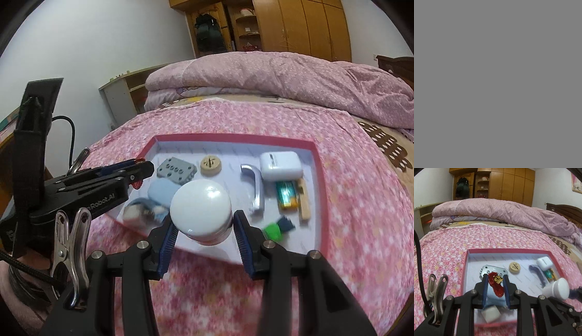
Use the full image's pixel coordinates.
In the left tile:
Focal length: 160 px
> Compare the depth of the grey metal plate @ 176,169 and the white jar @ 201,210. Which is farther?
The grey metal plate is further.
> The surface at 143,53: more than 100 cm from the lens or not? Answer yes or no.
yes
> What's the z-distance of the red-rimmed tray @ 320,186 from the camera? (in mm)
Its depth is about 159 mm.
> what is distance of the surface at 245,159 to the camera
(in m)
That's 0.239 m.
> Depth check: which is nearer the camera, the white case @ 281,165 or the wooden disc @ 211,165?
Going with the white case.
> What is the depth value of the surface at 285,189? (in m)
Approximately 0.178 m.
